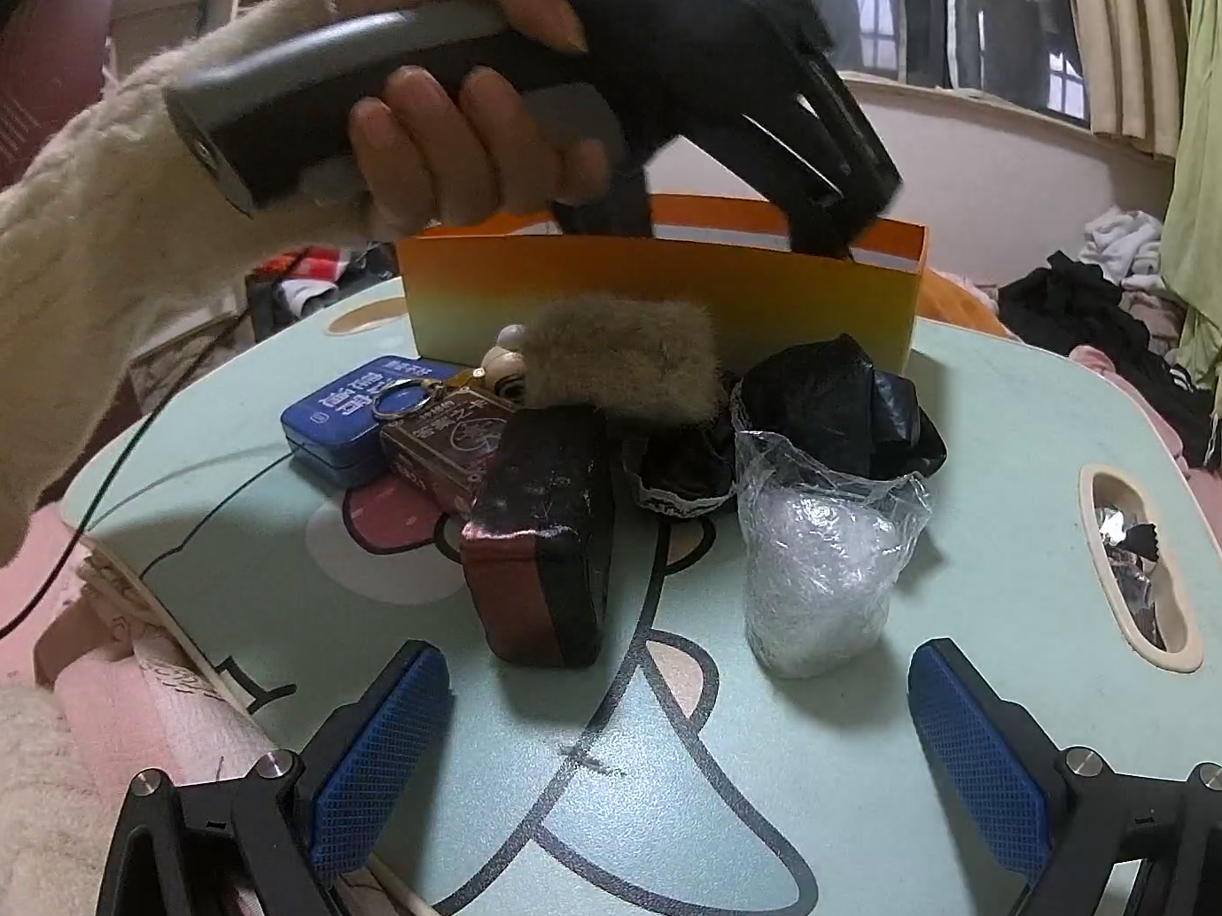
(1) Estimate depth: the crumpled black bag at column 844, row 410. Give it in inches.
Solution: around 5.3 inches
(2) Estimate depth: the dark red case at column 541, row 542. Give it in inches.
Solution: around 3.9 inches
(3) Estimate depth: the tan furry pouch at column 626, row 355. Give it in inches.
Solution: around 5.4 inches
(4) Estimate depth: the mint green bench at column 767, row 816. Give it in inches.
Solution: around 3.6 inches
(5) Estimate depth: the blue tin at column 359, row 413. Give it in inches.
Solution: around 7.1 inches
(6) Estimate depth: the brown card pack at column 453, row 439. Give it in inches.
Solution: around 6.5 inches
